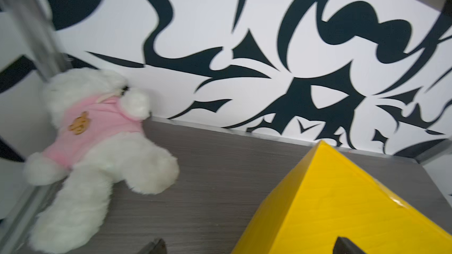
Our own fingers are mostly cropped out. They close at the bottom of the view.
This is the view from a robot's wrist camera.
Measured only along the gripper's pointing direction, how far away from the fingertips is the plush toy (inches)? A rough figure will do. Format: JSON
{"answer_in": 7}

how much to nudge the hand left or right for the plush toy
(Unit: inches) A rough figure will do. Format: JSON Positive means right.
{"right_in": -9}

